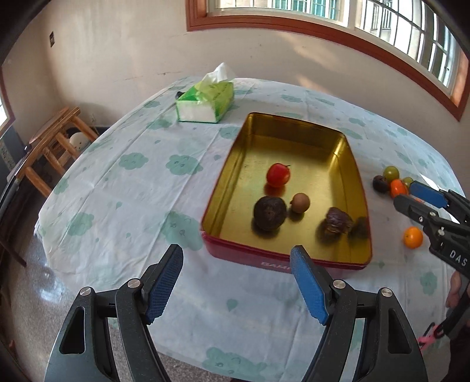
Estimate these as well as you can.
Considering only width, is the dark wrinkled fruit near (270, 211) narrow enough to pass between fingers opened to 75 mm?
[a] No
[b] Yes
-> b
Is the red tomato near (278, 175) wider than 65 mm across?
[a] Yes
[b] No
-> b
